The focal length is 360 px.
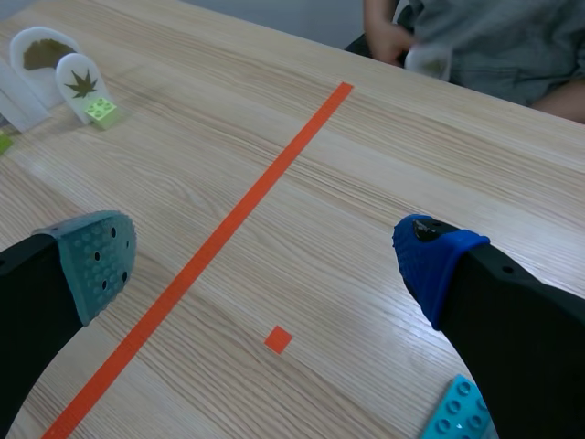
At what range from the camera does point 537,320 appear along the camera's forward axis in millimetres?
65

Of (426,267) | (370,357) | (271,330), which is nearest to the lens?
(426,267)

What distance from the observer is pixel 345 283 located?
0.35m

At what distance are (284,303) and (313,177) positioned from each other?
151mm

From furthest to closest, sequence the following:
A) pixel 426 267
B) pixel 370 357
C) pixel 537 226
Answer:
pixel 537 226, pixel 370 357, pixel 426 267

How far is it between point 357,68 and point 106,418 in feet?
1.66

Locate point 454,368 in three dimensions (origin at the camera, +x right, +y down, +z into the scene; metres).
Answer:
(0.133, 0.128, 0.301)

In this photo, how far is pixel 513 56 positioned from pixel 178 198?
0.56m

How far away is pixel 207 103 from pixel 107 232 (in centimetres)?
43.6

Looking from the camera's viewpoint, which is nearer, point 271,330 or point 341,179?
point 271,330

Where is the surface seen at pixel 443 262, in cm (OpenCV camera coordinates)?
(3.7, 1.1, 9.1)

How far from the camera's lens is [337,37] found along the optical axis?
101.9cm

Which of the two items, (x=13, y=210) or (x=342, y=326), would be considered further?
(x=13, y=210)

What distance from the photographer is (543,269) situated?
1.108ft

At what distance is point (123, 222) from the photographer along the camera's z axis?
111mm

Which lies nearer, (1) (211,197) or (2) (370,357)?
(2) (370,357)

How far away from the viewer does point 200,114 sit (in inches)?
19.37

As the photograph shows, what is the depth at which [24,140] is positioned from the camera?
0.50 meters

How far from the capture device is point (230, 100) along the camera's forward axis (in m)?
0.50

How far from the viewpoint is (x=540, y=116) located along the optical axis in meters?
0.43

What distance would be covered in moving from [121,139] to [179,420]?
14.21 inches

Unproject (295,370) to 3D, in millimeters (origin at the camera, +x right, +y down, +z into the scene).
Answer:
(-2, 134, 313)
